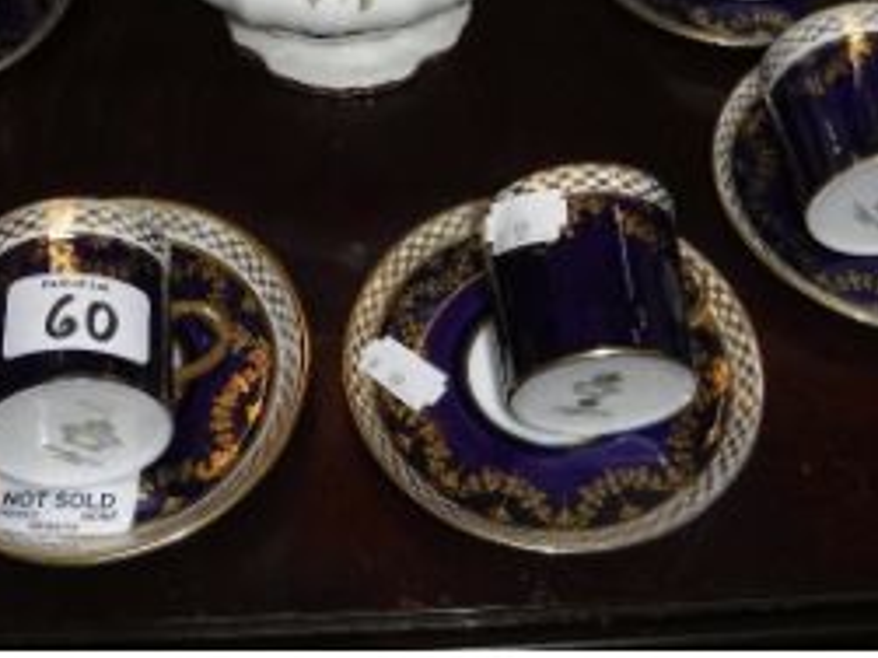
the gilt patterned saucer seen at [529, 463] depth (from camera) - 61 cm
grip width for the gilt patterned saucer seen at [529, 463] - 11 cm
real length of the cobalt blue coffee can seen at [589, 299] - 7 cm
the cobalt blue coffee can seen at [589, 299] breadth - 5 cm
